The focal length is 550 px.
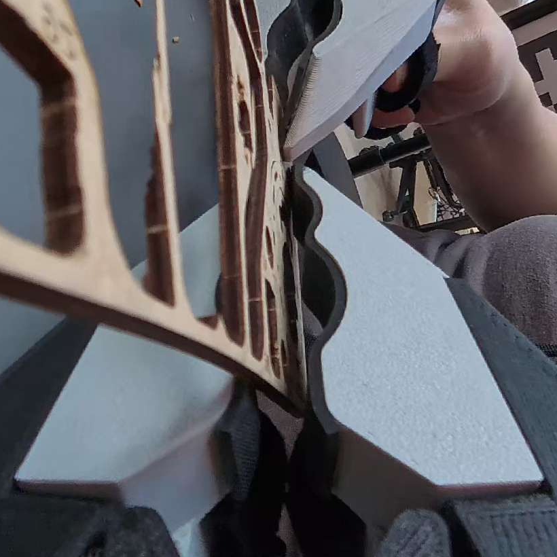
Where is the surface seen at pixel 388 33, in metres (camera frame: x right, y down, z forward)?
(0.030, -0.067, 0.142)

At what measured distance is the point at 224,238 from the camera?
0.266 feet

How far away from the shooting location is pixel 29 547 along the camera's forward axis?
6.2 cm

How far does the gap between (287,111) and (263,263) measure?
0.198 feet

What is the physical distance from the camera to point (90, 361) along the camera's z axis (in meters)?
0.082

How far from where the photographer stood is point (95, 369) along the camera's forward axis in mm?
81

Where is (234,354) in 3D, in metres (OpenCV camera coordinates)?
(-0.006, 0.010, 0.074)

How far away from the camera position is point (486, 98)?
27.8 cm

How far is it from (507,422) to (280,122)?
9.2 cm

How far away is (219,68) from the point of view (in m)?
0.083

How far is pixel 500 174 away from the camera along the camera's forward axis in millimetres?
366

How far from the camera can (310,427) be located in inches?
3.10

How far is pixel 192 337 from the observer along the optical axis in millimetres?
62

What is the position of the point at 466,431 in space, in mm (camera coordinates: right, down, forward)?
(24, 19, 72)

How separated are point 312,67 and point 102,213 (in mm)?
102
